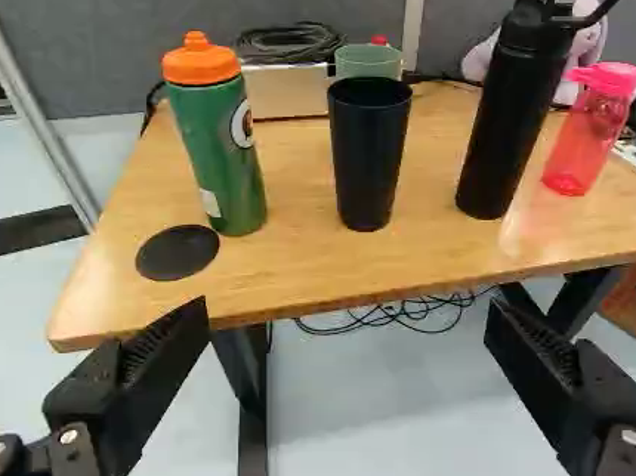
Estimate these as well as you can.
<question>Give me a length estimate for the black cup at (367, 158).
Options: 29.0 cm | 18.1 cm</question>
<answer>18.1 cm</answer>
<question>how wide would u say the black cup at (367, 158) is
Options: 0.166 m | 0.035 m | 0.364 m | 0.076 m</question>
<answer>0.076 m</answer>
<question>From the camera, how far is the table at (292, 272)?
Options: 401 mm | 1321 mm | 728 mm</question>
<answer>401 mm</answer>
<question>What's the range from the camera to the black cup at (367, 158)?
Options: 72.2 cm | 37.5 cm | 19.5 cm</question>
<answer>37.5 cm</answer>
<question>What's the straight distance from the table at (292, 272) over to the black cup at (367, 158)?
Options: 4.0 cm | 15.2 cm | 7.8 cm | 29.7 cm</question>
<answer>15.2 cm</answer>
